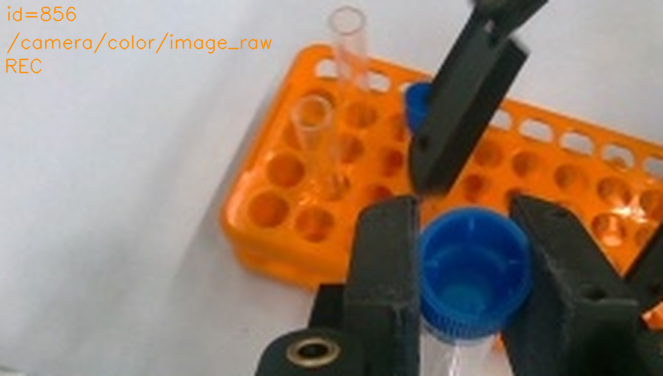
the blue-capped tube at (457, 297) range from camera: 90 millimetres
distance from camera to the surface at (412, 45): 418 millimetres
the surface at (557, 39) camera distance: 423 millimetres
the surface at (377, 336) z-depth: 73 millimetres
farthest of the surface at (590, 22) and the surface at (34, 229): The surface at (590, 22)
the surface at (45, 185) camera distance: 362 millimetres
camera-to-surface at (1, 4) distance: 426 millimetres
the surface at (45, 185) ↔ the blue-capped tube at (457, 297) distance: 320 millimetres
